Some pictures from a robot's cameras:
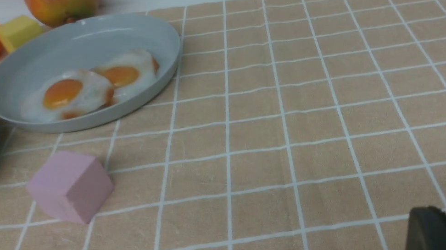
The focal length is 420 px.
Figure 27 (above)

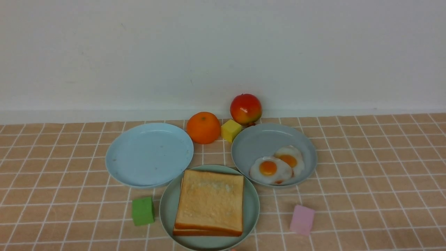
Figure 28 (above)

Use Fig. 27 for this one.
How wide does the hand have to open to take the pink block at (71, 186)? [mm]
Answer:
47
